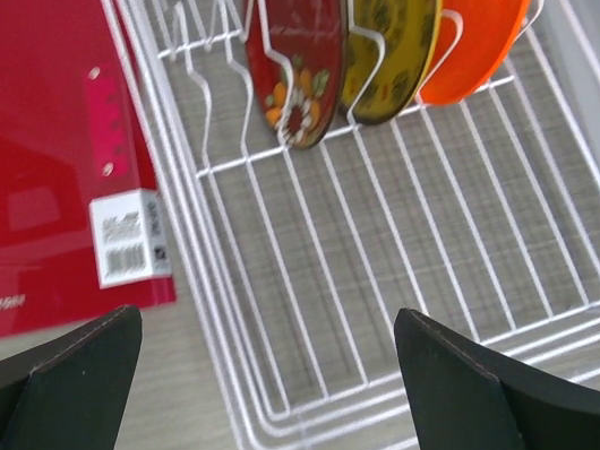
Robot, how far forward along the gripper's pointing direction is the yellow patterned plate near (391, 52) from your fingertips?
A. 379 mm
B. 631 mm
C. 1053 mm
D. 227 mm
D
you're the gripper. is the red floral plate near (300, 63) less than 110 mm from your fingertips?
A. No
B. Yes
A
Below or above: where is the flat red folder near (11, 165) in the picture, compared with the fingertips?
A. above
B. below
A
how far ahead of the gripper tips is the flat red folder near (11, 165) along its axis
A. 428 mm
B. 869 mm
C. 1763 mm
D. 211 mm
D
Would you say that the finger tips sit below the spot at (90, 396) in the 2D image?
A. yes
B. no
B
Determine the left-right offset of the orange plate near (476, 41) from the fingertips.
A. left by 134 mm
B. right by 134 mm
B
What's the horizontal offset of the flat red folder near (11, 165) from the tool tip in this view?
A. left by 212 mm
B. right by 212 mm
A
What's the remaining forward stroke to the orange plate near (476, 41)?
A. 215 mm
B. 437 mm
A
